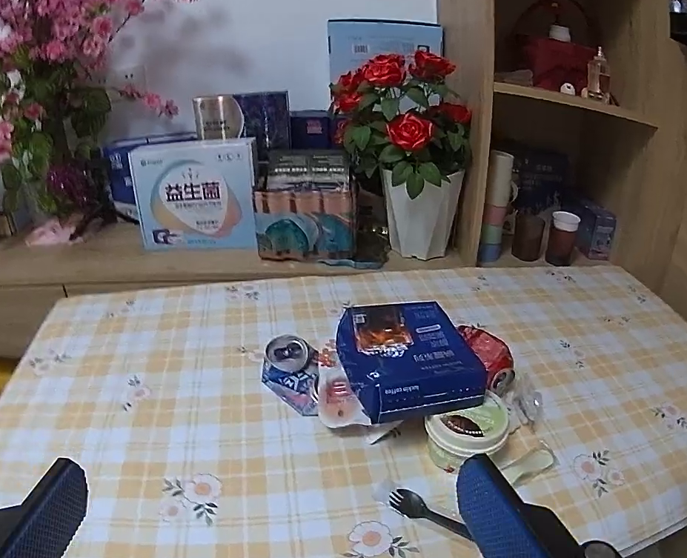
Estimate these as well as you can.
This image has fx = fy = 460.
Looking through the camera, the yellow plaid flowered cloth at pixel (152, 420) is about 0.477 m away.
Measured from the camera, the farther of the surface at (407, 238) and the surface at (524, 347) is the surface at (407, 238).
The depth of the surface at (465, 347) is 0.497 m.
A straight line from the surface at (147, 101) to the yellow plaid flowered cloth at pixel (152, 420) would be 0.826 m long.
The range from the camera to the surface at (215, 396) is 0.524 m.
